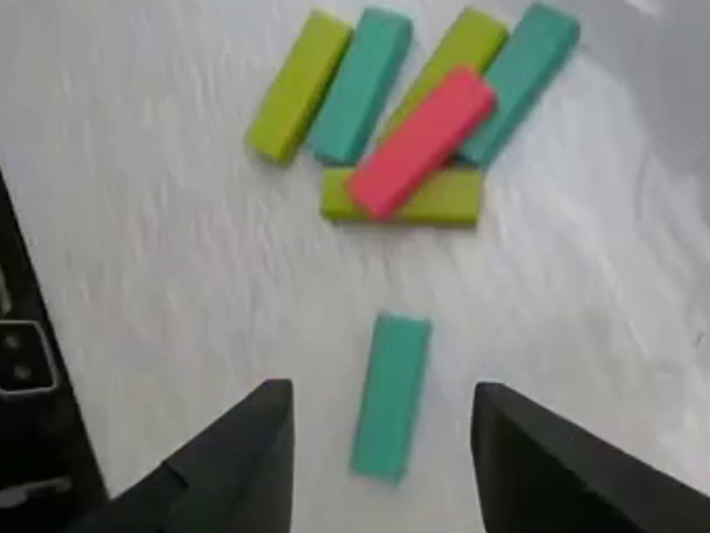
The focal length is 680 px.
Operator: Camera distance of the lone teal block at (390, 398)?
Robot: 31.6 cm
Operator: Tell me the distance from the viewpoint to the spot at (144, 36).
Robot: 39.9 cm
Operator: What depth would a depth sensor at the camera report for the spot at (425, 365)?
Robot: 32.7 cm
Operator: How far is the spot at (244, 423) from where the picture was taken?
Robot: 8.4 cm
Operator: how about the spot at (153, 186), is it farther than 20 cm from the camera
(Y/N)
Robot: Y
